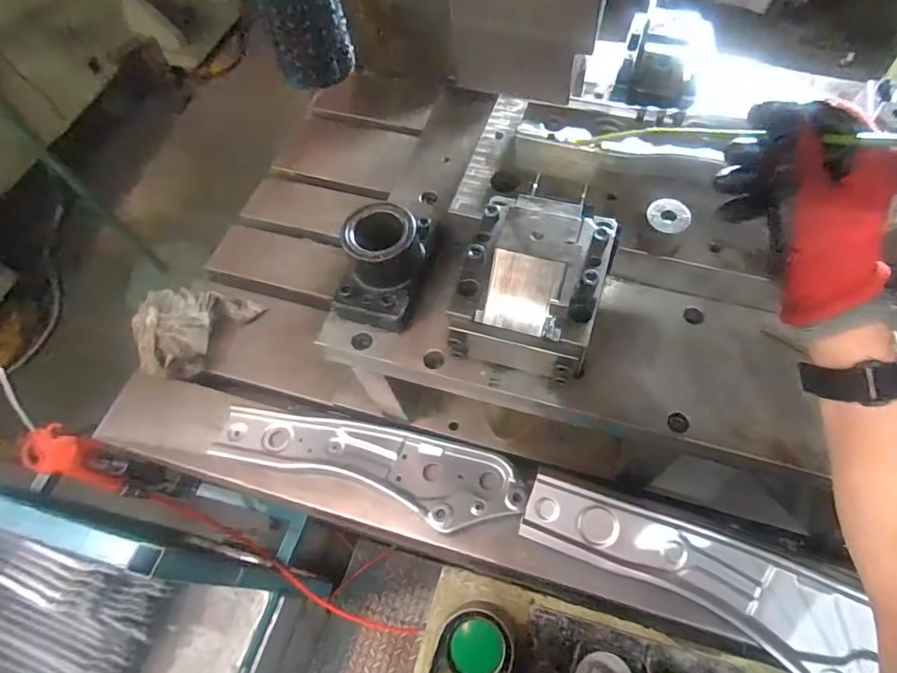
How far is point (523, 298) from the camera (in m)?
0.41
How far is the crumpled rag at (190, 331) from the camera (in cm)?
74.8
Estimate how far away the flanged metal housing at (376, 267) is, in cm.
49.4
